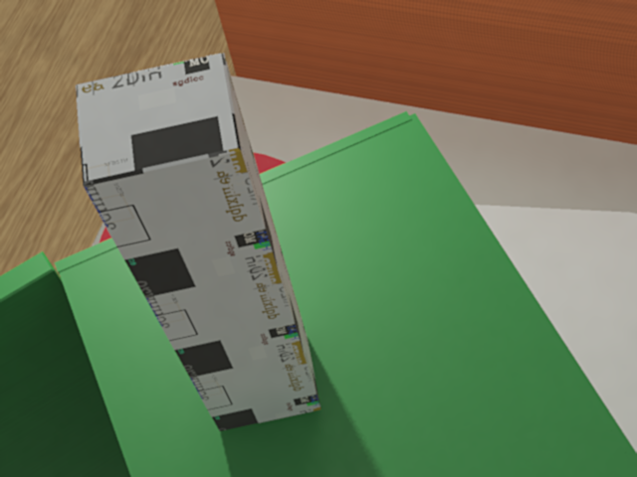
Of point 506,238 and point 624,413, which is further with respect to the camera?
point 506,238

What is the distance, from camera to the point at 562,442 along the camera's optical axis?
44.0 cm

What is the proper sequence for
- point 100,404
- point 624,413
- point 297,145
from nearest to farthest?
point 100,404 < point 624,413 < point 297,145

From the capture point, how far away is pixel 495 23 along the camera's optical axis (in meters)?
0.99

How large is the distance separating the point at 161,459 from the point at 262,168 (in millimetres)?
476

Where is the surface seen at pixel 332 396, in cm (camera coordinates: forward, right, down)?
(46.4, 0.6, 7.1)

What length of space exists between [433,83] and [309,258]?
62.7 cm

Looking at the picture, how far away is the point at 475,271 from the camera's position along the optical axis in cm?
48.8

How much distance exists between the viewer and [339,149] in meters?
0.53

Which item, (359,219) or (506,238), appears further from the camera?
(506,238)

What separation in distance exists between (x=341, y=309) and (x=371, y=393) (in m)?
0.04

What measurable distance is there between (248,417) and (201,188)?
6.88 inches

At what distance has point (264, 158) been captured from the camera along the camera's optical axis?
90.6cm

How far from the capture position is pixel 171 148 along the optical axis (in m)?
0.30

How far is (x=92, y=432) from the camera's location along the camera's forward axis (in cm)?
65.4

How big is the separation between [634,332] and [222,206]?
1.854 ft

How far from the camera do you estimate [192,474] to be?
45.3cm

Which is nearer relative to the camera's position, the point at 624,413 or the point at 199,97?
the point at 199,97

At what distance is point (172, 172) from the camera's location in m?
0.30

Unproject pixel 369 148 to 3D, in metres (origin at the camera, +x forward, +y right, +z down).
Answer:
(0.533, 0.026, -0.046)

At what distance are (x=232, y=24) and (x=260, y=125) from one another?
0.670ft

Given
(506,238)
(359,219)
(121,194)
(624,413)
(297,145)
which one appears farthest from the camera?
(297,145)

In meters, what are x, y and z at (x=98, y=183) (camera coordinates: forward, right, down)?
(0.296, -0.063, -0.016)
